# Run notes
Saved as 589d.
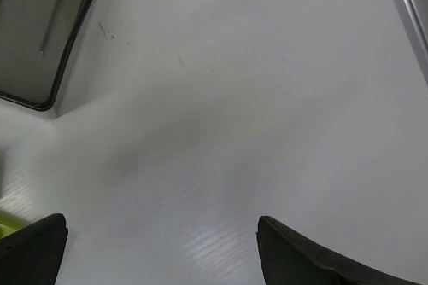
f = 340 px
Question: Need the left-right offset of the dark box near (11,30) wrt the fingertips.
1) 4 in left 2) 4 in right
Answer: 1

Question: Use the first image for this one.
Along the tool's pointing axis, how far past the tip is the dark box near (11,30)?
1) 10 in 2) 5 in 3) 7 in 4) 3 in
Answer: 2

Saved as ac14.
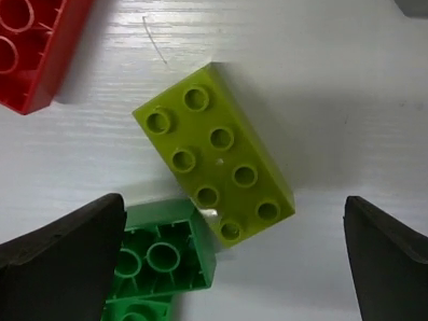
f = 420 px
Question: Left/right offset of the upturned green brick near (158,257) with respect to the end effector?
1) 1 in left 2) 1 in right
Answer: 1

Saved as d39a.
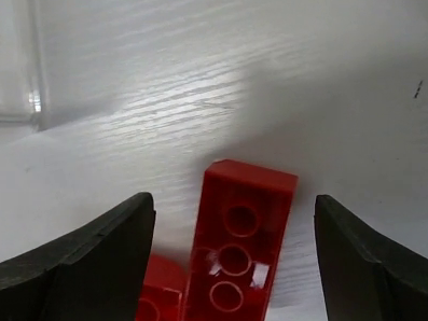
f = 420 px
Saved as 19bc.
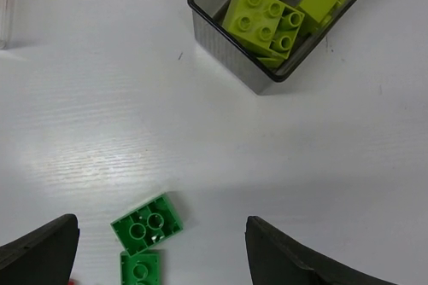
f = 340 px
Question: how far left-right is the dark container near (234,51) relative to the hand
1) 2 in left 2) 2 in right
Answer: 2

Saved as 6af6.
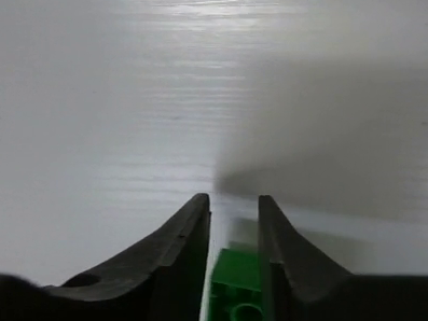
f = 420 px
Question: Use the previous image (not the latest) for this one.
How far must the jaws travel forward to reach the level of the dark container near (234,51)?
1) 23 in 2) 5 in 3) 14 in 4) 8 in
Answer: 2

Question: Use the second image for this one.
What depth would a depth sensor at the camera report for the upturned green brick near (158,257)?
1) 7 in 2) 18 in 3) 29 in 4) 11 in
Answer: 1

